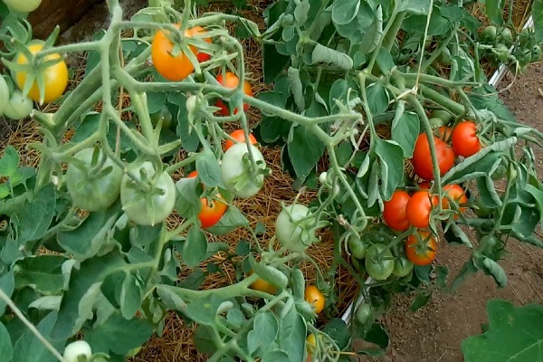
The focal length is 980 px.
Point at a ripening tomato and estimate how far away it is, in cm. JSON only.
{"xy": [48, 74], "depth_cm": 94.1}
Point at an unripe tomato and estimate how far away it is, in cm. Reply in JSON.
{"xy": [93, 180], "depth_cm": 87.7}
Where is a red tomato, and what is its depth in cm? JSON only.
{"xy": [170, 61], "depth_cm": 87.0}
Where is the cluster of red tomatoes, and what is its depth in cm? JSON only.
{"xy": [424, 196], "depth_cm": 129.8}
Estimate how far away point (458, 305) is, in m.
1.832
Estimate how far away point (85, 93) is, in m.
0.959
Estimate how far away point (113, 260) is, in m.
0.964
